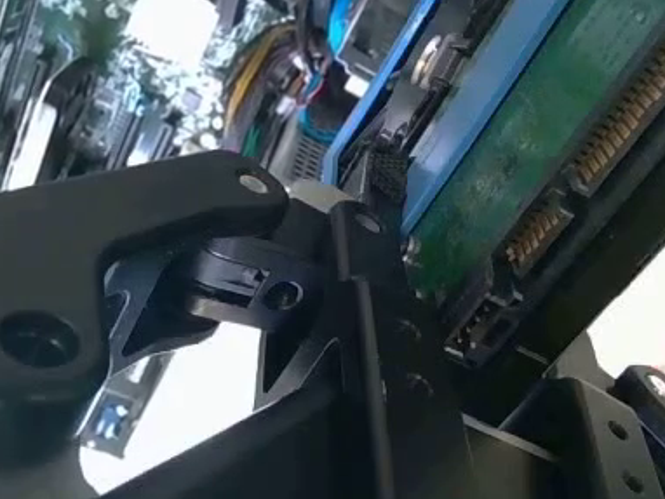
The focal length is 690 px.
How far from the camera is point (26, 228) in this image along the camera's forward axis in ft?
0.259

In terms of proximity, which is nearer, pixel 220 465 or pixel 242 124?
pixel 220 465

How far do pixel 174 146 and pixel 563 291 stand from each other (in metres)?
0.390

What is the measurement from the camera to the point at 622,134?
3.60 inches

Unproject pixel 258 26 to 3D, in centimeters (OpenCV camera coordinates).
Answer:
(-4.4, -13.4, 41.7)

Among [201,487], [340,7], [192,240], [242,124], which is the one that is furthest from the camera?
[242,124]

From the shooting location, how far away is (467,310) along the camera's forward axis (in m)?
0.108

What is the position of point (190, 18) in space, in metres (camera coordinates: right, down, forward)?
(-0.082, -0.136, 0.410)

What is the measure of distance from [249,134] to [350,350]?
13.81 inches

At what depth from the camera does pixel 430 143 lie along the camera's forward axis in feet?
0.471

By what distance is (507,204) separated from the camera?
109 mm

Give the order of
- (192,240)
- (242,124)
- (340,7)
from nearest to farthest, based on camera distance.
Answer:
(192,240), (340,7), (242,124)

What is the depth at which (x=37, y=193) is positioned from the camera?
8.4 centimetres

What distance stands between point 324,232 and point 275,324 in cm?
1.7

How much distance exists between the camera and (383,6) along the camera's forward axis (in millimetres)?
275

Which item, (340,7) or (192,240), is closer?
(192,240)

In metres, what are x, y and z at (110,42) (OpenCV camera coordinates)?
(-0.133, -0.125, 0.428)

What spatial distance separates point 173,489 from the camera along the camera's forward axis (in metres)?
0.065

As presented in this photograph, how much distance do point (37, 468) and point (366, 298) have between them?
42mm

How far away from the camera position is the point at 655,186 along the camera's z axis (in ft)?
0.296

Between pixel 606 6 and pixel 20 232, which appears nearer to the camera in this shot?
pixel 20 232

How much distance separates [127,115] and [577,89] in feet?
1.284

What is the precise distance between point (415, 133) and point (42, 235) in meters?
0.095
